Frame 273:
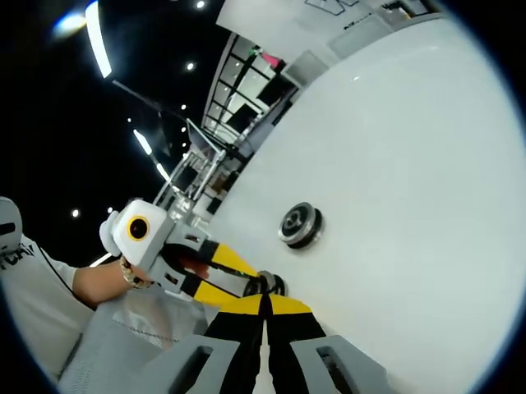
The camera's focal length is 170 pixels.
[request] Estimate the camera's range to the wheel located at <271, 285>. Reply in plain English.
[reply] The depth is 131 mm.
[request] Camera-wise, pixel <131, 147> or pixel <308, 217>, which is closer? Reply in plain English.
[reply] Pixel <308, 217> is the nearer one.
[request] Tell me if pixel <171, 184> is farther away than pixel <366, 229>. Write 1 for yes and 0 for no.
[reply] 1
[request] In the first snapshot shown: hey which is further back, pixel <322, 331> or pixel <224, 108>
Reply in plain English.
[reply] Pixel <224, 108>, by depth.
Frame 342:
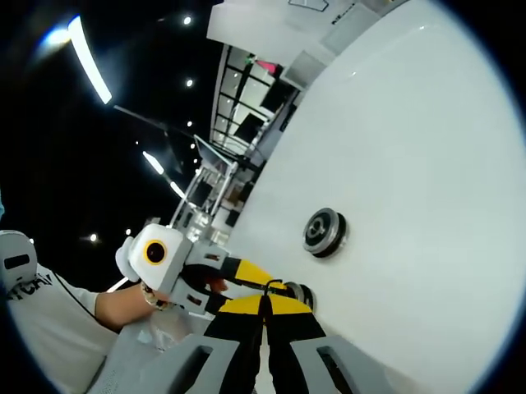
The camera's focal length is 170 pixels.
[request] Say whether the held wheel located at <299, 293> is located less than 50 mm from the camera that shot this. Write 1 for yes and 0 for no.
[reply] 0
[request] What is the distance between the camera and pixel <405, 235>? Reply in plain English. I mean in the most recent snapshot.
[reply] Close to 81 mm.
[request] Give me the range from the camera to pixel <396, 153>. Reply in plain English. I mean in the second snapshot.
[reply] Roughly 113 mm from the viewpoint.
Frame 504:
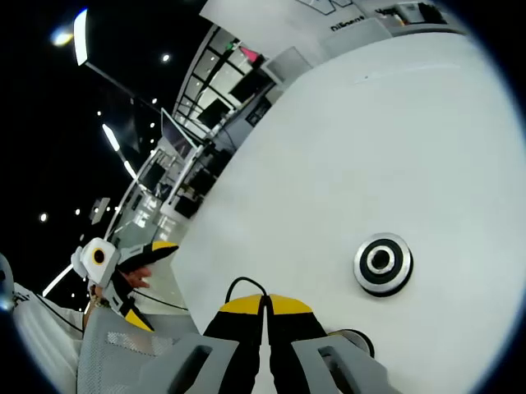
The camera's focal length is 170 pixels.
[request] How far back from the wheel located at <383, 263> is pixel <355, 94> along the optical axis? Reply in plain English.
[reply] Close to 173 mm.
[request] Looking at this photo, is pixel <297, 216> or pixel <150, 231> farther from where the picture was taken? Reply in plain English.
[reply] Farther: pixel <150, 231>
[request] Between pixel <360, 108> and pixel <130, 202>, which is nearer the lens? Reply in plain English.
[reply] The closer one is pixel <360, 108>.
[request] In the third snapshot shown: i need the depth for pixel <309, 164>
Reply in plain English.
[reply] It's about 245 mm away.
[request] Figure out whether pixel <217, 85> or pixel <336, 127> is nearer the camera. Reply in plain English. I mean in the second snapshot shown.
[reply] Pixel <336, 127>, by the look of it.
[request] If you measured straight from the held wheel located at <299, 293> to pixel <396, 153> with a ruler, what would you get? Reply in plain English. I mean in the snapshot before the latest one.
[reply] Just about 143 mm.
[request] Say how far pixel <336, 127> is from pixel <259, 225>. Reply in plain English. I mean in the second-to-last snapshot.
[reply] My estimate is 244 mm.
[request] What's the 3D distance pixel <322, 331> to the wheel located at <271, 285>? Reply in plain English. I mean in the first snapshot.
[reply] Roughly 74 mm in a straight line.
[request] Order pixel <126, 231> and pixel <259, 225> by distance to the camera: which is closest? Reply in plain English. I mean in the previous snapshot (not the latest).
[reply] Pixel <259, 225> is nearer the lens.
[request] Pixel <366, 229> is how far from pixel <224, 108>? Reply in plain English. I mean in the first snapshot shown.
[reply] It's about 5104 mm.
